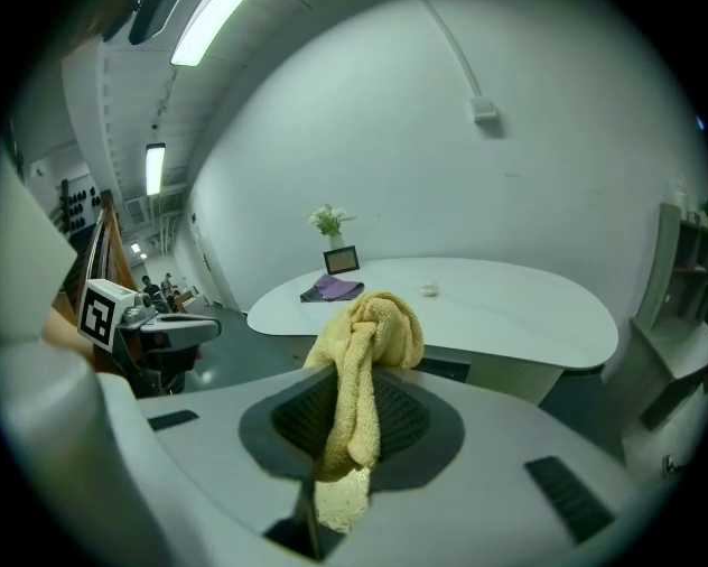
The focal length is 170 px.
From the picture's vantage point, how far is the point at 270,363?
1.381 metres

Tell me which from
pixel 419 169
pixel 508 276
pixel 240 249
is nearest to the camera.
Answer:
pixel 508 276

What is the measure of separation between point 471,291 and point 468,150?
1.775 feet

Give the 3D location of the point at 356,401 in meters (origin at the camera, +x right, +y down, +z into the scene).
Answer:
(0.002, 0.071, 0.089)

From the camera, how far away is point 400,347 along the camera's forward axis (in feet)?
0.333

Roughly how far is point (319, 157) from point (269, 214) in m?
0.612

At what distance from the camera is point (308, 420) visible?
0.072 meters

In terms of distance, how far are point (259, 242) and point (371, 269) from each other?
1144mm

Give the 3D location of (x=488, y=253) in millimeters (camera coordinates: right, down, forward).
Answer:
(567, -124, 592)

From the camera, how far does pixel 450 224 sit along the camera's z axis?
0.627 metres

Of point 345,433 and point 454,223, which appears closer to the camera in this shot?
point 345,433

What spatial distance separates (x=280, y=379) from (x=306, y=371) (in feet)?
0.054

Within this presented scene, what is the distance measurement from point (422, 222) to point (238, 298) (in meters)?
2.655

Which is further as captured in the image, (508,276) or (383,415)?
(508,276)

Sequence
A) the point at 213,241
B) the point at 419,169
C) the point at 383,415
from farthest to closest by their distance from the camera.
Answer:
1. the point at 213,241
2. the point at 419,169
3. the point at 383,415

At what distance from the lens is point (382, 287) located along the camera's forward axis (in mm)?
556

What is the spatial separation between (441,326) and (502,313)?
5.80 inches

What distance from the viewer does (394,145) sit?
58.6 centimetres

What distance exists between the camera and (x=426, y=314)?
1.230ft

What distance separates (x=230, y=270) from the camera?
6.620 feet

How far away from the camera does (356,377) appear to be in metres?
0.090

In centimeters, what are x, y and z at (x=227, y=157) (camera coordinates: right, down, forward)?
(-116.3, -115.6, 112.3)

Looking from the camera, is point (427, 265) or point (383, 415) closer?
point (383, 415)
